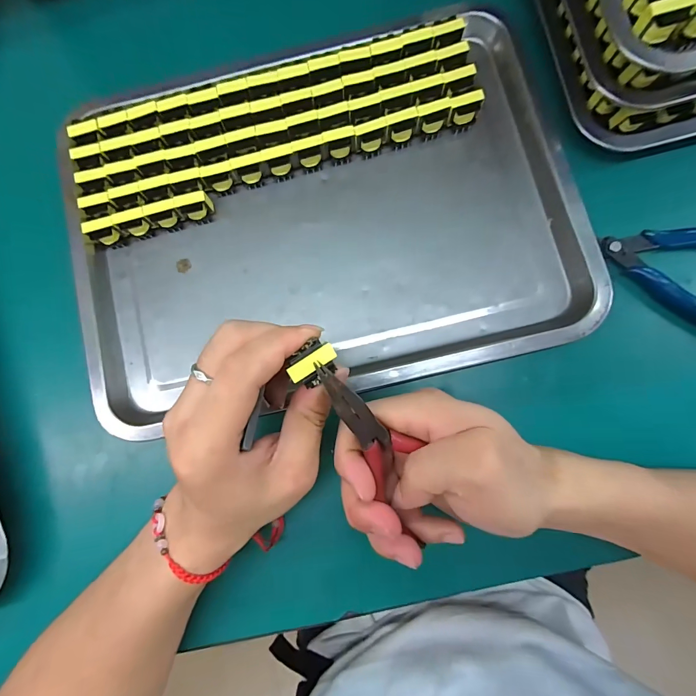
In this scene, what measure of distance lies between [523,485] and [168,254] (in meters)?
0.294

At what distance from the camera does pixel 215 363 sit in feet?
0.532

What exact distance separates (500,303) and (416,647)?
322mm

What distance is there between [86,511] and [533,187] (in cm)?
42.8

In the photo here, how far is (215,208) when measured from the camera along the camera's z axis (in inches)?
11.65

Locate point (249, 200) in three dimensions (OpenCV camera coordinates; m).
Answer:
(-0.082, -0.122, 0.298)

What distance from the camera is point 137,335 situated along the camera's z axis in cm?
28.2

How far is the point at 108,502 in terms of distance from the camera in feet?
0.918

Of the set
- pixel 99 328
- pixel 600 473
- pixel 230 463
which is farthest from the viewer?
pixel 99 328

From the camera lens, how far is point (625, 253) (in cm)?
27.0

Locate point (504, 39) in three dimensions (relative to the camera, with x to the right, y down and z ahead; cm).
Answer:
(12.1, -24.2, 29.2)

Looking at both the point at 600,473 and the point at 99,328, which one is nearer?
the point at 600,473

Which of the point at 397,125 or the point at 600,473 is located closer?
the point at 600,473

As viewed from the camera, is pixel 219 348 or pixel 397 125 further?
pixel 397 125

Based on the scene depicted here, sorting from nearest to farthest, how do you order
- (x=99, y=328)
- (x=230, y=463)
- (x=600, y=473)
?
(x=230, y=463) → (x=600, y=473) → (x=99, y=328)

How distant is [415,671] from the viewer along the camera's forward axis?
31.5 cm

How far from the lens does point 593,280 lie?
25.9 cm

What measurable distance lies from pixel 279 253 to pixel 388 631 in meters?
0.381

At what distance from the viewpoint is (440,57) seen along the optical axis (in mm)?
282

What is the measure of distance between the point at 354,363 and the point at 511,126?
8.78 inches

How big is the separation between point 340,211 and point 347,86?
0.303 feet

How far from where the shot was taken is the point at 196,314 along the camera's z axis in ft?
0.929

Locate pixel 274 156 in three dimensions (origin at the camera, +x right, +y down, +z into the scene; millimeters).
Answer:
(-57, -147, 277)
